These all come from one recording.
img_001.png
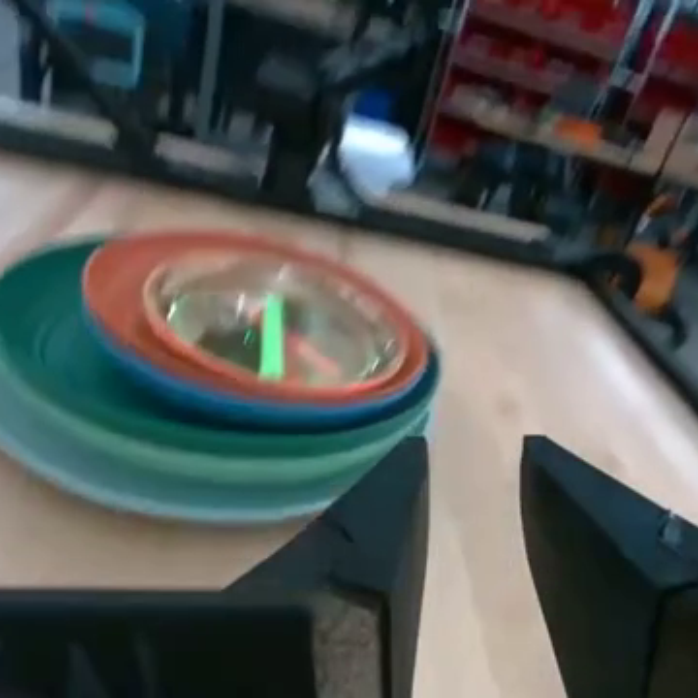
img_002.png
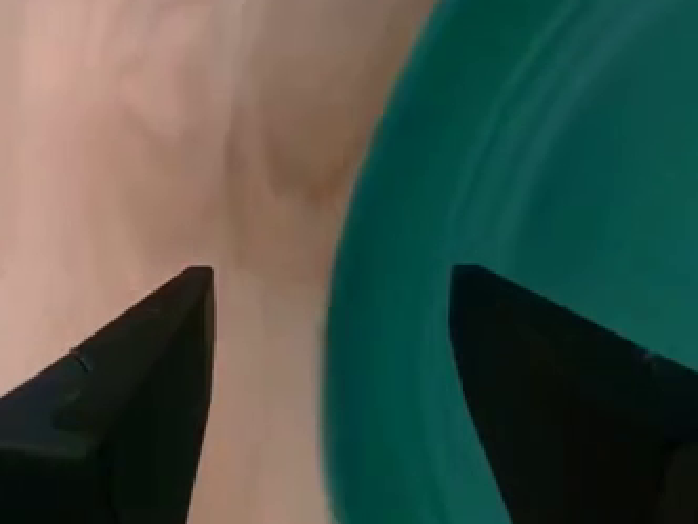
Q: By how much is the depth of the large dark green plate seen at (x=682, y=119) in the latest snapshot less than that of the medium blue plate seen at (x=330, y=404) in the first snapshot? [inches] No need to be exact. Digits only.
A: 7
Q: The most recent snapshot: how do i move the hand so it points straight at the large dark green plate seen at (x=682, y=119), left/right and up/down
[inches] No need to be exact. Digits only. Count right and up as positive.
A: 3, 1
